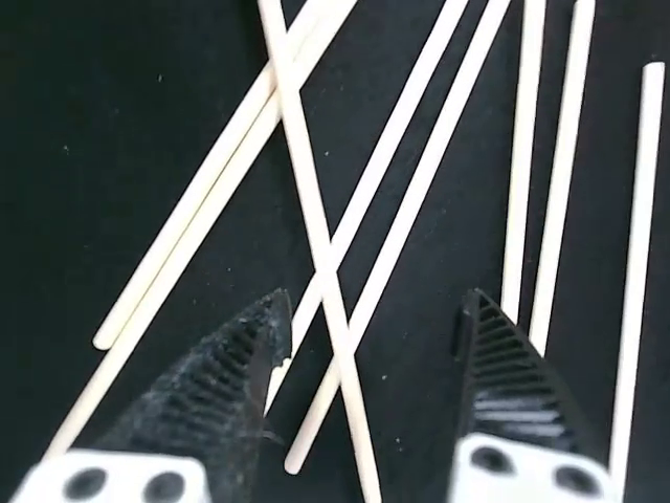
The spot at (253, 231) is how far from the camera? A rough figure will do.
6 inches
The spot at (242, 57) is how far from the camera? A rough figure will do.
5 inches
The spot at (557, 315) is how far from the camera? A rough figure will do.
7 inches
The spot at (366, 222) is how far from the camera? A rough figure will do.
6 inches
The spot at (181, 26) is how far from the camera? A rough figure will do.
5 inches
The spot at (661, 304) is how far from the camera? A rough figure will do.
7 inches
